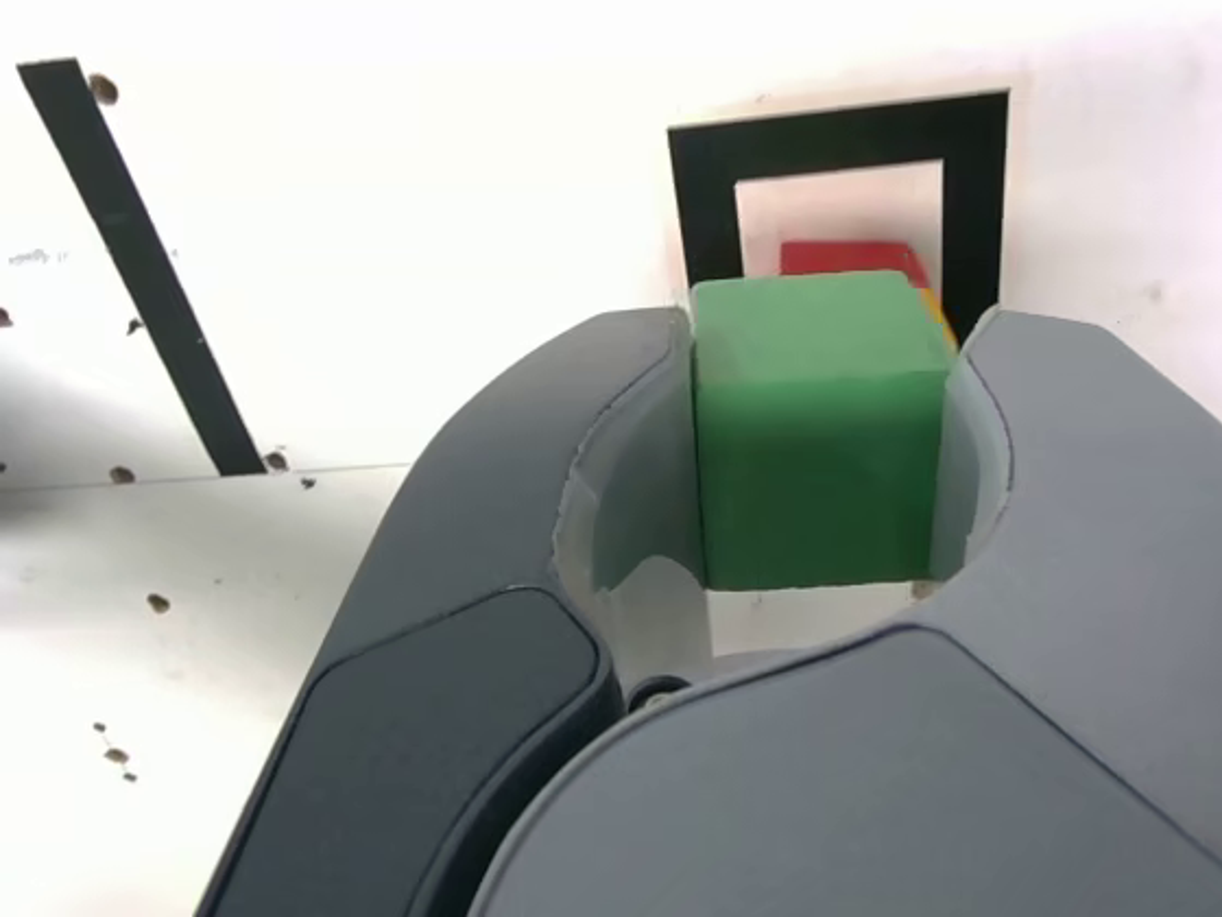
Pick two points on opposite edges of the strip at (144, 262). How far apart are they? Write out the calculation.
Physical span ≈ 14.8 cm
Edge pixels: (46, 65), (249, 473)
Span in the image = √((249 - 46)² + (473 - 65)²) = 456 px
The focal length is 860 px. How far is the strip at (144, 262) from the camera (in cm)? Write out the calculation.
Depth = focal length · physical span / span in the image = 860 · 14.8 / 456 = 27.9 cm
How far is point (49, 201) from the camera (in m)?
0.273
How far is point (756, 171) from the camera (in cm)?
25.4
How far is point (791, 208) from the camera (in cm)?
25.9
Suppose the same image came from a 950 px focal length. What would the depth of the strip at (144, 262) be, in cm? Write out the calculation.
Depth = focal length · physical span / span in the image = 950 · 14.8 / 456 = 30.8 cm
